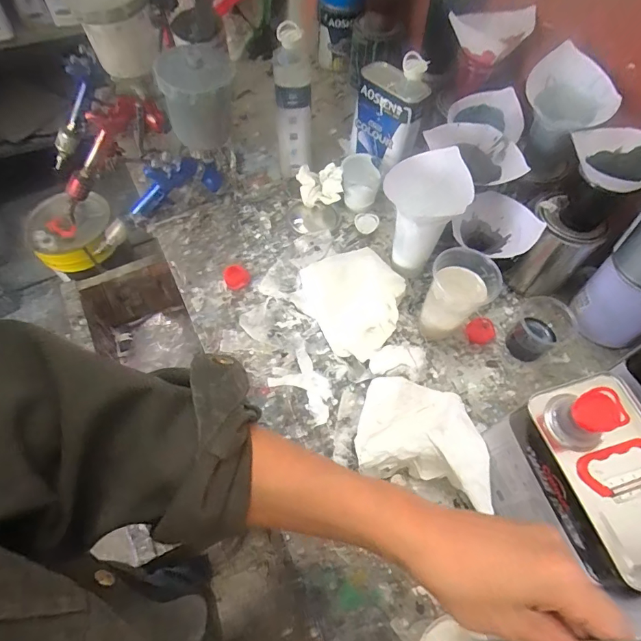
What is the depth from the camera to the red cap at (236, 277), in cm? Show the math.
Opposite edges: (223, 277), (250, 277)
True size across the line of sight: about 4.5 cm
Size in the image = 250 - 223 = 27 px
Focal length: about 430 px
Distance = focal length * true size / size in the image = 430 * 4.5 / 27 = 71.7 cm
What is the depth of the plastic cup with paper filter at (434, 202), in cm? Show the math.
Opposite edges: (421, 152), (421, 269)
True size across the line of sight: about 17.2 cm
Size in the image = 269 - 152 = 117 px
Distance = focal length * true size / size in the image = 430 * 17.2 / 117 = 63.2 cm
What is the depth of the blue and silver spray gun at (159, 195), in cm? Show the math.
Opposite edges: (94, 251), (224, 179)
True size across the line of sight: about 26.7 cm
Size in the image = sqrt((224 - 94)^2 + (251 - 179)^2) = 149 px
Distance = focal length * true size / size in the image = 430 * 26.7 / 149 = 77.1 cm
